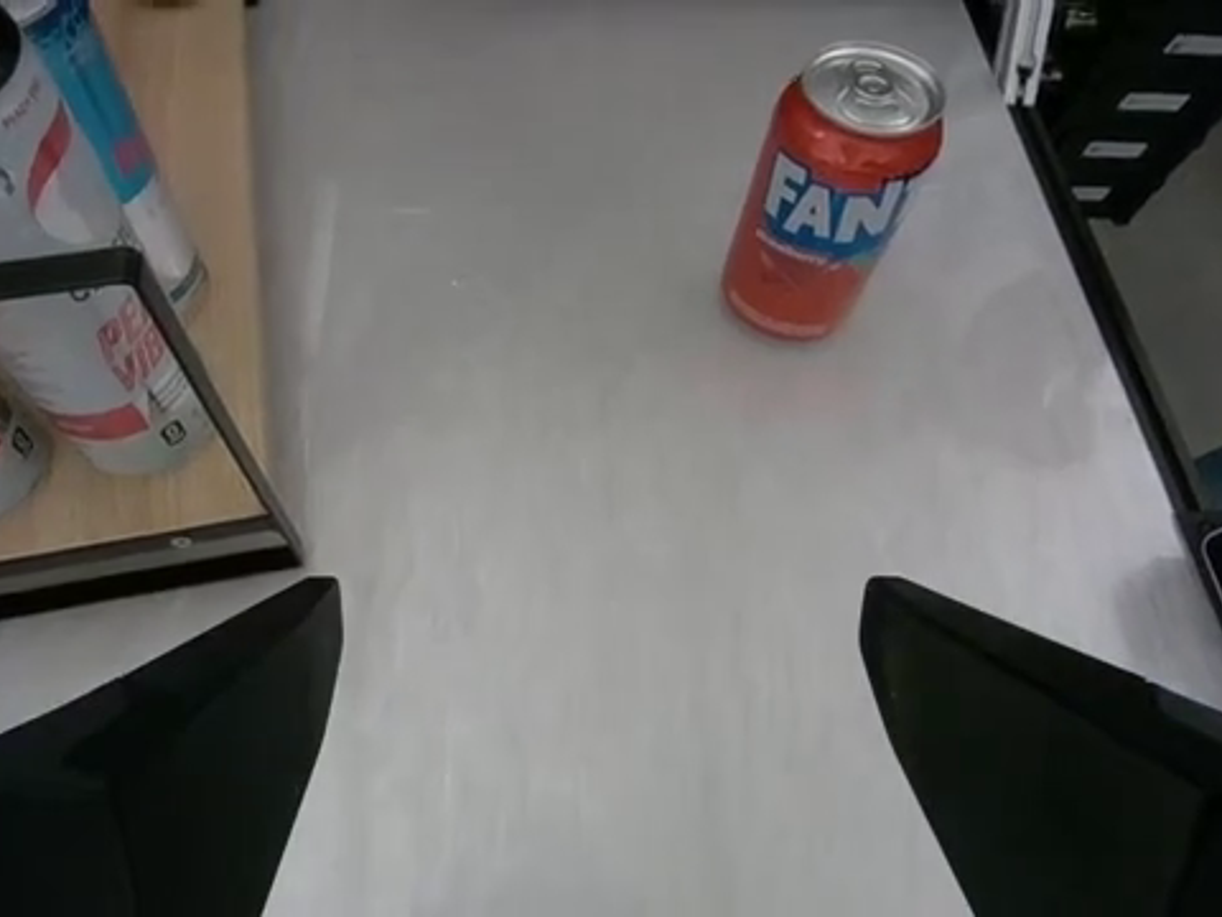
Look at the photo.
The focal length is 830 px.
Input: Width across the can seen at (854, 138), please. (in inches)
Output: Side to side, the width of the can seen at (854, 138) is about 2.5 inches.
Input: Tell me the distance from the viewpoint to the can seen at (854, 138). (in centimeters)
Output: The can seen at (854, 138) lies at roughly 30.3 centimeters from the camera.
